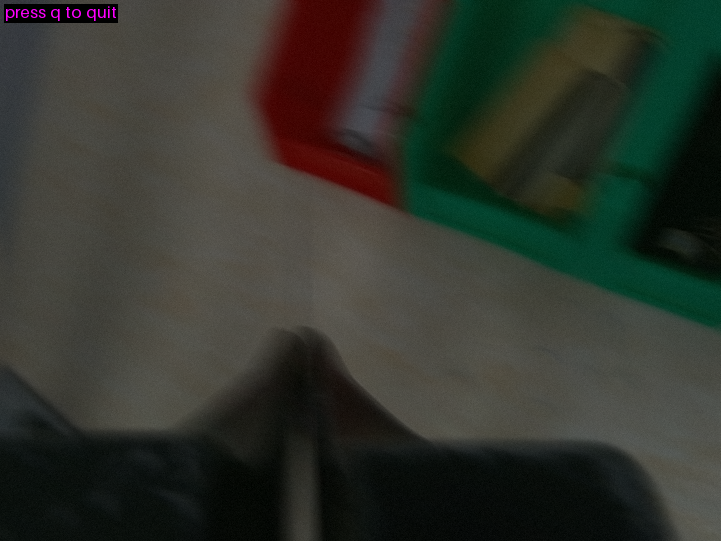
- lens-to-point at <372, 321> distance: 38.5 cm
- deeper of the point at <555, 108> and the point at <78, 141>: the point at <78, 141>
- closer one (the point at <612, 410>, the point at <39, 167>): the point at <612, 410>
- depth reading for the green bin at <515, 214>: 29.8 cm
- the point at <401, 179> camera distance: 31.5 cm
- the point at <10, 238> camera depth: 63.7 cm
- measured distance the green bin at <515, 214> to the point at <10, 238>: 67.2 cm
